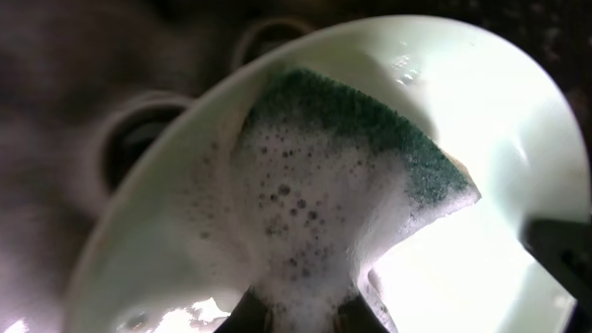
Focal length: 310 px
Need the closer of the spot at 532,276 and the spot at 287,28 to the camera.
The spot at 287,28.
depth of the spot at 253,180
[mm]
83 mm.
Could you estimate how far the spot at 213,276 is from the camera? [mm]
88 mm.
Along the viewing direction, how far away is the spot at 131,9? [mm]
75 mm.
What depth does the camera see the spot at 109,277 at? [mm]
85 mm.
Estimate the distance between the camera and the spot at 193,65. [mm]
81 mm.
